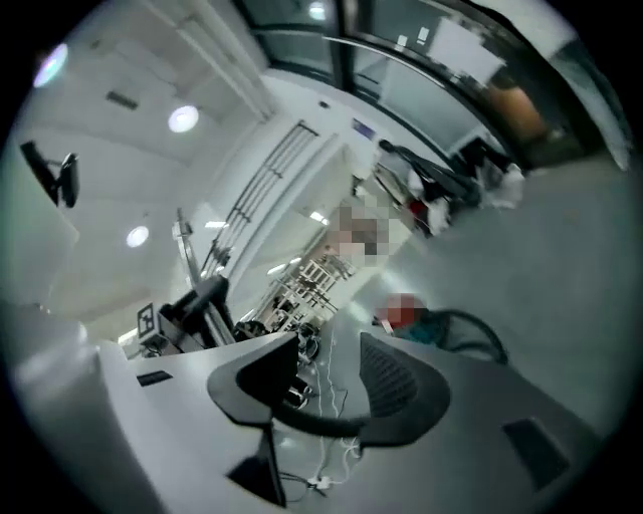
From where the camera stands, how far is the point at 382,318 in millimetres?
930

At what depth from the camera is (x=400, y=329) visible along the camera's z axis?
843 mm

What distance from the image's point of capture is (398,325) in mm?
839

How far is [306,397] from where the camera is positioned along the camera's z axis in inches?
62.21

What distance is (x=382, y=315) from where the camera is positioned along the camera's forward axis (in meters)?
0.947
